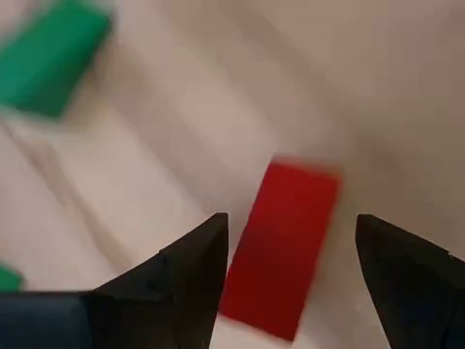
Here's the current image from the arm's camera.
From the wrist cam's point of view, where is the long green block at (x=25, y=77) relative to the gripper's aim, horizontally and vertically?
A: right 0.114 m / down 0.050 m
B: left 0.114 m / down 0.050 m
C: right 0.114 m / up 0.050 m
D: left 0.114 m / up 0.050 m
D: left 0.114 m / up 0.050 m
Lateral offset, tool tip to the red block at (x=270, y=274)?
left 0.008 m
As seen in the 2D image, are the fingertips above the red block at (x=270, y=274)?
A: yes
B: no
A: yes
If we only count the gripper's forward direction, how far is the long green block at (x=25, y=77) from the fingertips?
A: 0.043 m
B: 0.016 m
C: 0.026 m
A: 0.043 m
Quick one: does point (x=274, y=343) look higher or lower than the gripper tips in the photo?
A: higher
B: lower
B: lower
